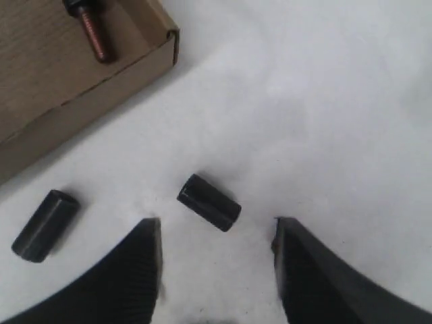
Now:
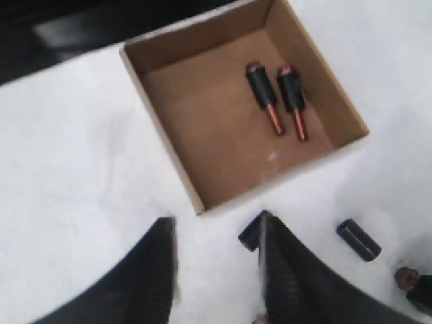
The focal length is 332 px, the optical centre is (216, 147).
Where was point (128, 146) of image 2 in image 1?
out of view
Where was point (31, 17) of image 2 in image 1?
out of view
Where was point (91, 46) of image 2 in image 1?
out of view
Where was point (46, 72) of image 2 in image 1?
out of view
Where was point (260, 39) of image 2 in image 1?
out of view
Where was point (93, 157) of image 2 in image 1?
out of view
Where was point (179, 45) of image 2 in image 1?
out of view
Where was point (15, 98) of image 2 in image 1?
out of view
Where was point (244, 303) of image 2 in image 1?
out of view
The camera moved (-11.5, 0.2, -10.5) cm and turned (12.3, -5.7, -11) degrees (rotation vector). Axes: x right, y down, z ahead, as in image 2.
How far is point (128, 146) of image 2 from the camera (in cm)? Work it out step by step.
In image 1: out of view, so can't triangulate
Estimated depth: about 29.5 cm
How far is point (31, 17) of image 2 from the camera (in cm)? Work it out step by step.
In image 1: out of view, so can't triangulate
Estimated depth: about 32.0 cm
